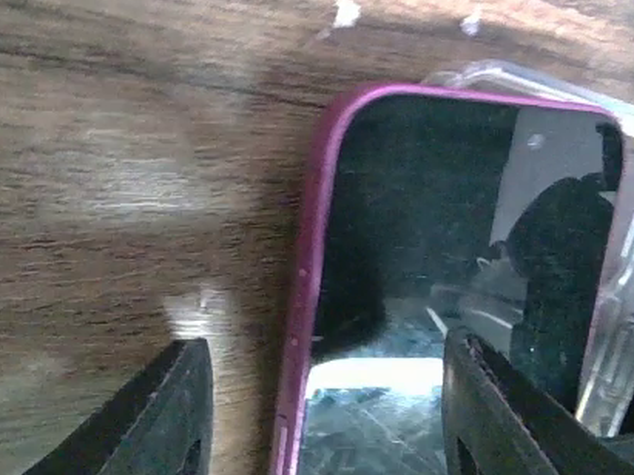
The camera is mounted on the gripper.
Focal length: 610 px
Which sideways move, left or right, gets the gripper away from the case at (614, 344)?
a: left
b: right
a: left
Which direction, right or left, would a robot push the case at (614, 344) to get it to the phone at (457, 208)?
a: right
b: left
b: left
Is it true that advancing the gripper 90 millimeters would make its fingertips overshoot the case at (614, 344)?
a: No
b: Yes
b: Yes
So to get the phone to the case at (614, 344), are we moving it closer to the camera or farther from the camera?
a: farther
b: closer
a: farther
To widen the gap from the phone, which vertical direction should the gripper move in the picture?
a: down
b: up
a: down
